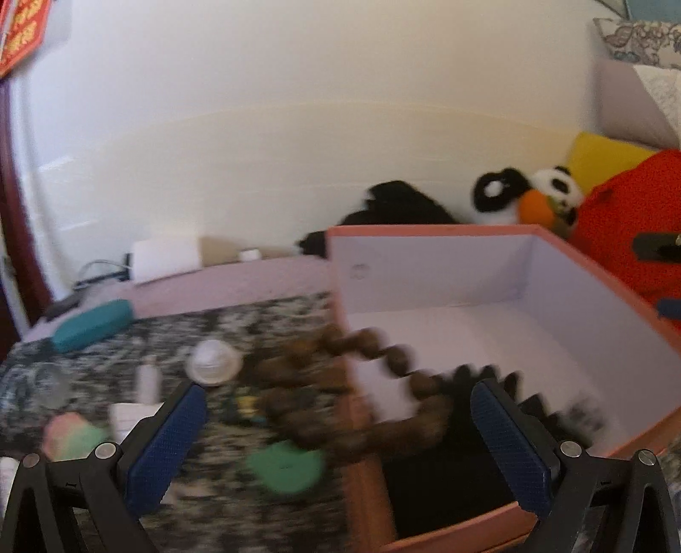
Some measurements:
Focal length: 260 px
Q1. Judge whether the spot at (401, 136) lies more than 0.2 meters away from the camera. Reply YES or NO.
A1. YES.

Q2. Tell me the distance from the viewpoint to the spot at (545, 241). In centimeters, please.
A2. 32.2 centimeters.

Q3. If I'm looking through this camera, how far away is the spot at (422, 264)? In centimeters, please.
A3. 34.6 centimeters.

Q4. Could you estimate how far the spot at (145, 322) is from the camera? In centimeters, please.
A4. 36.2 centimeters.

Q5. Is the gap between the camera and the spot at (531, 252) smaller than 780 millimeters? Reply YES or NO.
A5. YES.

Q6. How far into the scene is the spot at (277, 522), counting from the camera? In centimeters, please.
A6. 15.4 centimeters.

